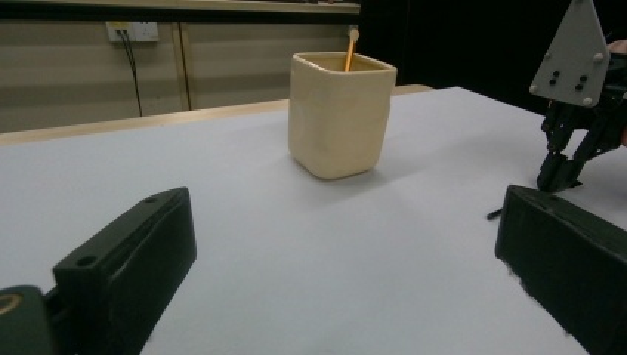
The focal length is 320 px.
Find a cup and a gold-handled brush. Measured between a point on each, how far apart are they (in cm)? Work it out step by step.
Cup: pixel (337, 98), depth ≈ 27.3 cm
Gold-handled brush: pixel (354, 34), depth ≈ 33.7 cm
Offset in the image plane ≈ 8.6 cm
Depth offset = 33.7 − 27.3 = 6.4 cm
Distance = √(offset in the image plane² + depth offset²) = √(8.6² + 6.4²) = 10.7 cm
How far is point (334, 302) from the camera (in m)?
0.203
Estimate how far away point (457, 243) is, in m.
0.262
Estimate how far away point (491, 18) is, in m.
1.069
